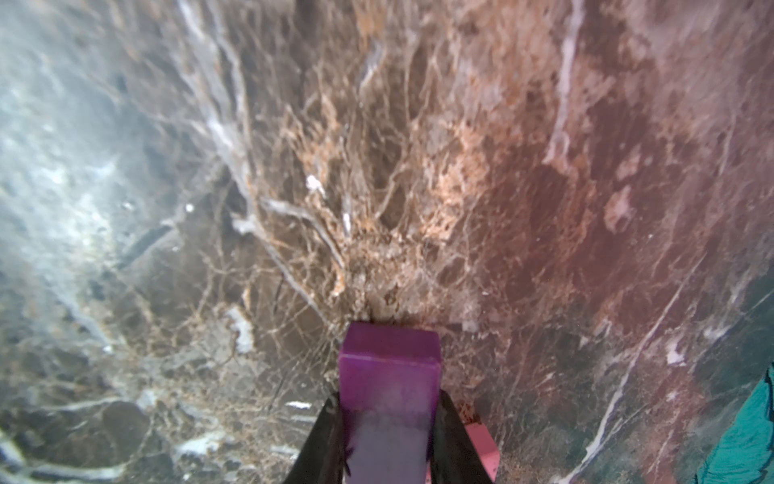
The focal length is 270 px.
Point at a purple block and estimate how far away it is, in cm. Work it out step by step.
Pixel: (388, 357)
Opposite edges: (340, 403), (436, 403)
Span in pixels = 436 - 340 = 96 px
True span ≈ 2.8 cm
Depth = focal length · true span / span in pixels = 270 · 2.8 / 96 = 7.9 cm
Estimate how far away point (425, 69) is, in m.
0.066
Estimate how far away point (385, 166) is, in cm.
7.2
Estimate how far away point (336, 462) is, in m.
0.082
